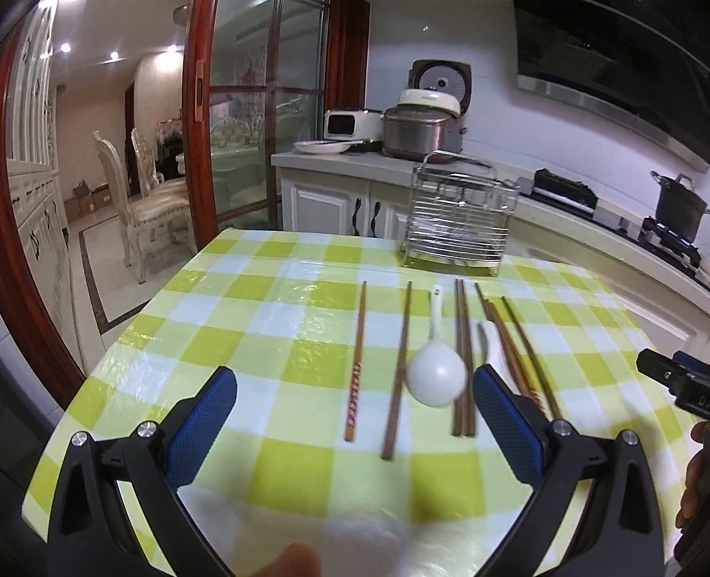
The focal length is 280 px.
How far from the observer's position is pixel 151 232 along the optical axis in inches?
87.48

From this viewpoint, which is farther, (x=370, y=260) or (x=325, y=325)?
(x=370, y=260)

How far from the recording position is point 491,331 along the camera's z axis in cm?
28.3

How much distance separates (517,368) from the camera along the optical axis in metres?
0.26

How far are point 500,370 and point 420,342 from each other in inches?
3.56

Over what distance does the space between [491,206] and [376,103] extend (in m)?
1.13

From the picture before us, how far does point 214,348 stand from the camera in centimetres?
26.5

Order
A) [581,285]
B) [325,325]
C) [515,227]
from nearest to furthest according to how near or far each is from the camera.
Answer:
[325,325], [581,285], [515,227]

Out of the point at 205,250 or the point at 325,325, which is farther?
the point at 205,250

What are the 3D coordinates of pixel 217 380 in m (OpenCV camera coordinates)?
(-0.051, 0.034, 0.093)

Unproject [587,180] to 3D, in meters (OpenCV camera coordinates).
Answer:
(0.918, -0.426, 0.782)

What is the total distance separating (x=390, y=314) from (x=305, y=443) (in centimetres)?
18.4

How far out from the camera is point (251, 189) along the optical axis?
3.510 ft

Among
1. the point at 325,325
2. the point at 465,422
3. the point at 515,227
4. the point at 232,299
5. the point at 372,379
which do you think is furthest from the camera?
the point at 515,227

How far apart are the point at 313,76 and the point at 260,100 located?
34.6cm

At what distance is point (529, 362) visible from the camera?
26.5cm

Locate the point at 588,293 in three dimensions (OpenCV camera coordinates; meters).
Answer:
(0.440, 0.009, 0.402)

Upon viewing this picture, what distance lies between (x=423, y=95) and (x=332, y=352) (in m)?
0.86

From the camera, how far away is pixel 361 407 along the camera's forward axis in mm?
221

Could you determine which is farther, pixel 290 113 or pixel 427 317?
pixel 290 113

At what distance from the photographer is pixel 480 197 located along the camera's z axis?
348mm

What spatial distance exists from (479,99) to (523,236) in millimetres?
745

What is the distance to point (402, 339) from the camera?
295 mm
